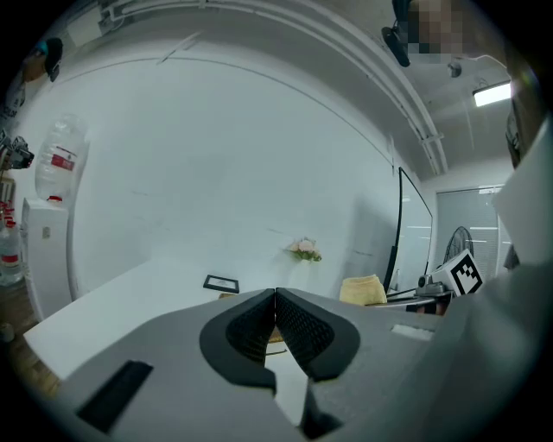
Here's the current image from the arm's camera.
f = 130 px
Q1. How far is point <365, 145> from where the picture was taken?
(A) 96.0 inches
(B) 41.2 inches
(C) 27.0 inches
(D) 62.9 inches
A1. (B)

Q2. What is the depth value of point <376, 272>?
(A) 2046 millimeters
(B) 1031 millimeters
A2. (B)

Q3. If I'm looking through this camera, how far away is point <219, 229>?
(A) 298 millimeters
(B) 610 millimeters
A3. (B)

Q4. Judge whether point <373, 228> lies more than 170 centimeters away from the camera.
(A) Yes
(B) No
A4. (B)

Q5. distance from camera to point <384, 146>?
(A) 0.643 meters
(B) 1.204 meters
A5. (B)

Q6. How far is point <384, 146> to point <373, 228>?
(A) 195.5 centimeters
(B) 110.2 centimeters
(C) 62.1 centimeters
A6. (B)

